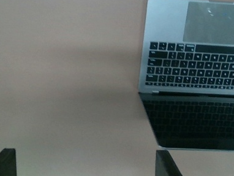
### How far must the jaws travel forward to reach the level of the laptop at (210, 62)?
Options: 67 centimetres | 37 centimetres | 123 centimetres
37 centimetres

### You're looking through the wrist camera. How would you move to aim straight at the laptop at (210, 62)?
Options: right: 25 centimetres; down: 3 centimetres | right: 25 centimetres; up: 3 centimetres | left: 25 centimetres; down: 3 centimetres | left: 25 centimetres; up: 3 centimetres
right: 25 centimetres; up: 3 centimetres

